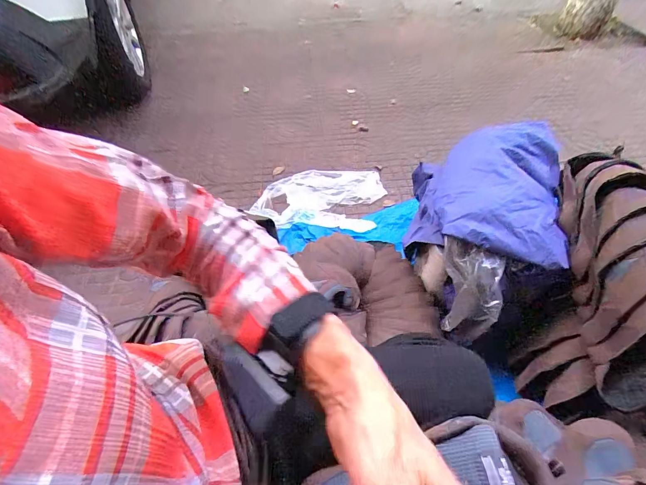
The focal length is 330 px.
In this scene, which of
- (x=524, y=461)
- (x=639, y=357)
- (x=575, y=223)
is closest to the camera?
(x=524, y=461)

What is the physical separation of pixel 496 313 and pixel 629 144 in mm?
1591

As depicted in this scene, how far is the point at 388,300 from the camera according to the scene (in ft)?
2.349

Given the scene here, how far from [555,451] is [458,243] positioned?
36.1 centimetres

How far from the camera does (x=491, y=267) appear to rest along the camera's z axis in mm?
607

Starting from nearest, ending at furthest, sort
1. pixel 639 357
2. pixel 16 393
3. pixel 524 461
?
pixel 16 393 < pixel 524 461 < pixel 639 357

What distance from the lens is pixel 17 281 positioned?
0.144 m

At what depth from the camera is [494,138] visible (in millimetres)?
726

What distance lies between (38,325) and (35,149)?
3.63 inches

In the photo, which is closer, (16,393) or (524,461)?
(16,393)

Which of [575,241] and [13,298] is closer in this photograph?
[13,298]

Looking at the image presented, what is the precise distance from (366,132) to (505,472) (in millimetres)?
1378

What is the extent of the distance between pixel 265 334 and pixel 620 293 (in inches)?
24.63

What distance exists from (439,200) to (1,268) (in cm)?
69.6

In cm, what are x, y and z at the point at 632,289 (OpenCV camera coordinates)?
(50.7, 7.7, 53.6)

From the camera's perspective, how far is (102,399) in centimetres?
16.0

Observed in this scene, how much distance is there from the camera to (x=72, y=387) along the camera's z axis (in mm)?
149

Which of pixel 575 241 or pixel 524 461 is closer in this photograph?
pixel 524 461

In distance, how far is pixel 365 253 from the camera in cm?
78.4

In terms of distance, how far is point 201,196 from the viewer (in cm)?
27.6

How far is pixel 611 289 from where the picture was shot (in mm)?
559

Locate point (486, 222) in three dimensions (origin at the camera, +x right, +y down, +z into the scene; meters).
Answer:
(0.304, -0.037, 0.608)

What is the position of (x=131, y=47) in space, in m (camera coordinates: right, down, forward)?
(-0.940, -0.956, 1.604)
